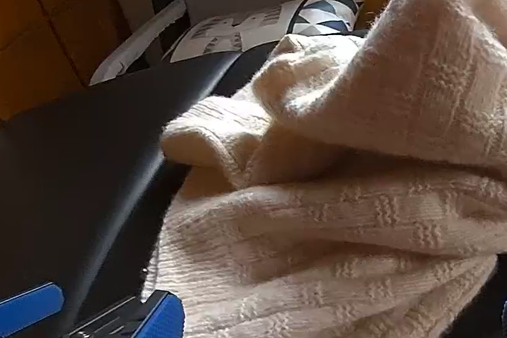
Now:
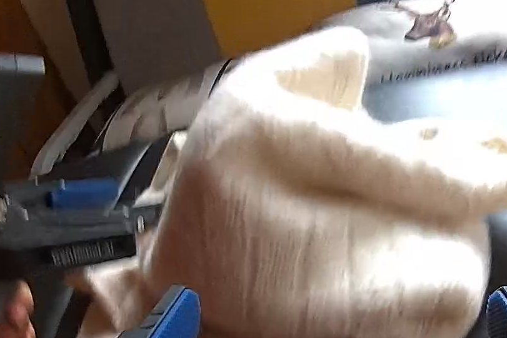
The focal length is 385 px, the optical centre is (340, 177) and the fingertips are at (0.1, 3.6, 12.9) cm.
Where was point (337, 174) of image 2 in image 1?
out of view
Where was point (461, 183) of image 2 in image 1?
out of view
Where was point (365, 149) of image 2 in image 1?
out of view
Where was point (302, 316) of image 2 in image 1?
[498, 135]
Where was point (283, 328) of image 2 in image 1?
[477, 147]
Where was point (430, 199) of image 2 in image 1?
out of view
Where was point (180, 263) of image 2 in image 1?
[389, 84]
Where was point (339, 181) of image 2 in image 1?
out of view
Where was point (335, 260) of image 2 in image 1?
out of view
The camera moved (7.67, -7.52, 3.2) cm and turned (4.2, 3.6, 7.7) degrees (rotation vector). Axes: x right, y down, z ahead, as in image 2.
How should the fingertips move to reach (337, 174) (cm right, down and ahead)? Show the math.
Same point in image 1: out of view, so can't triangulate
Estimated depth ≈ 15.9 cm
Right of the camera = (x − centre x) × depth ÷ focal length = (337 − 340) × 15.9 ÷ 385 = -0.1 cm
Down from the camera = (y − centre y) × depth ÷ focal length = (174 − 177) × 15.9 ÷ 385 = -0.1 cm
Offset = (right, down, depth) − fingertips = (-0.1, -0.1, 15.9) − (0.1, 3.6, 12.9) = (-0.2, -3.7, 3.0) cm
Would closing now pinch that exact spot? no
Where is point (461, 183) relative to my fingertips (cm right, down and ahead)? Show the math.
Same point in image 1: out of view, so can't triangulate
Estimated depth ≈ 19.1 cm
Right of the camera ≈ 6.2 cm
Down from the camera ≈ 0.3 cm
Offset = (right, down, depth) − fingertips = (6.2, 0.3, 19.1) − (0.1, 3.6, 12.9) = (6.1, -3.3, 6.2) cm
Would closing now pinch that exact spot? no
